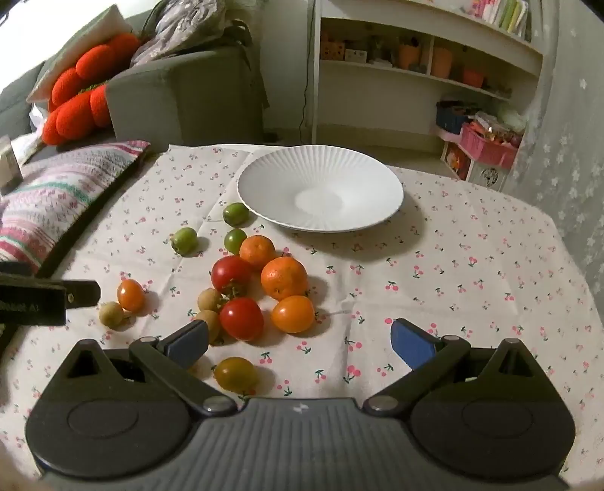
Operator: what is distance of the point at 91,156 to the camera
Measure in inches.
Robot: 16
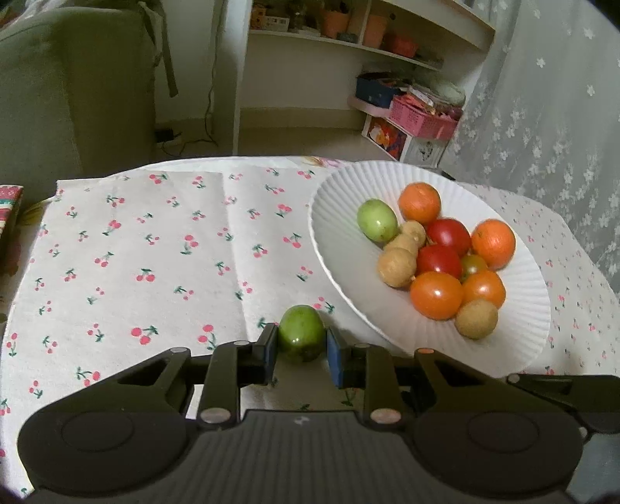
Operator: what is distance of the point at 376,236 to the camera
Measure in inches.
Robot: 8
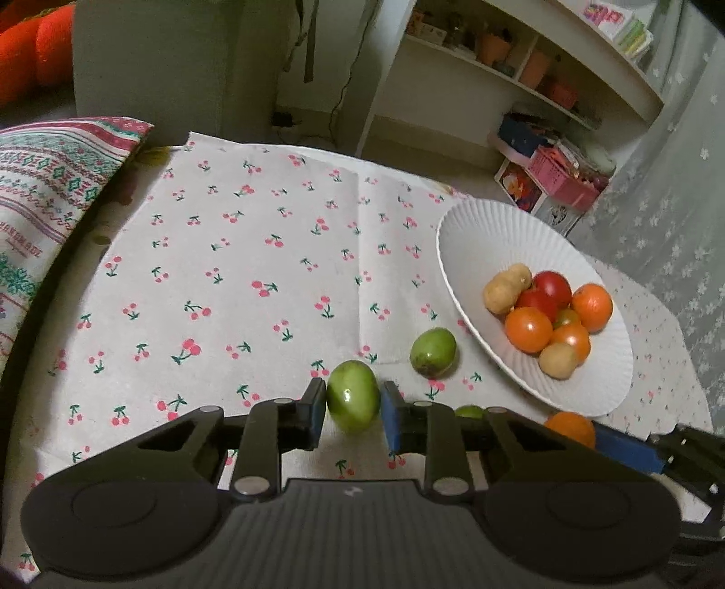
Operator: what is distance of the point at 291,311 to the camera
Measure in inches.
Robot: 8
